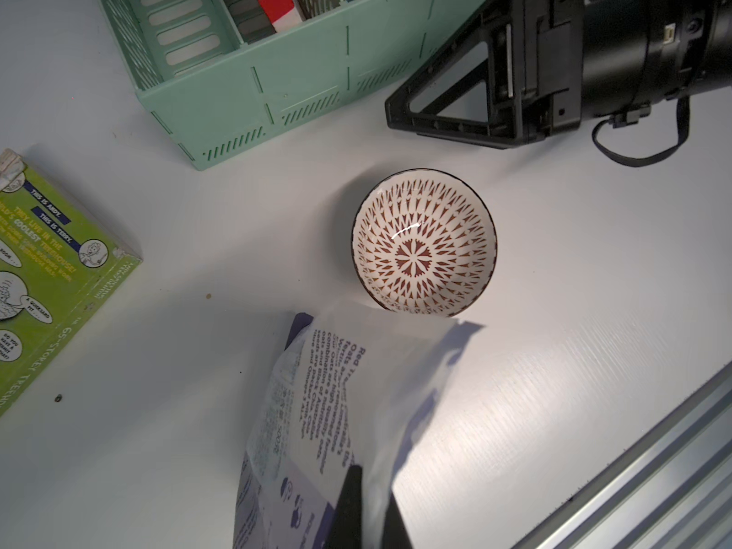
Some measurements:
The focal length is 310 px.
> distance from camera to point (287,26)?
23.1 cm
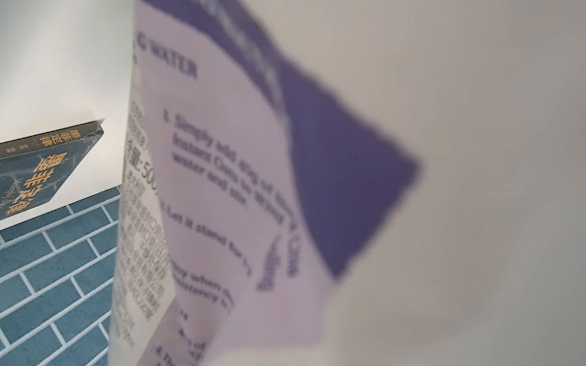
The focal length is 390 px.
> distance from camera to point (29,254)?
53.6 cm
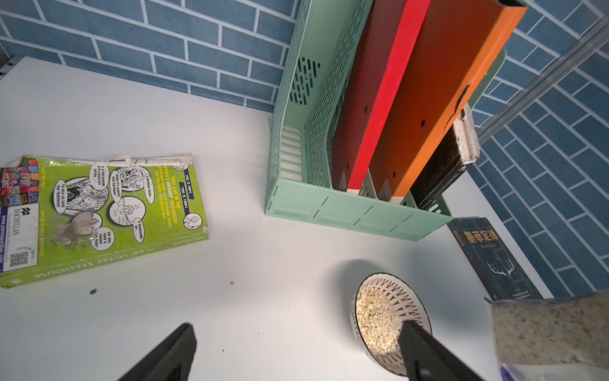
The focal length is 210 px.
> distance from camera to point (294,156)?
45.2 cm
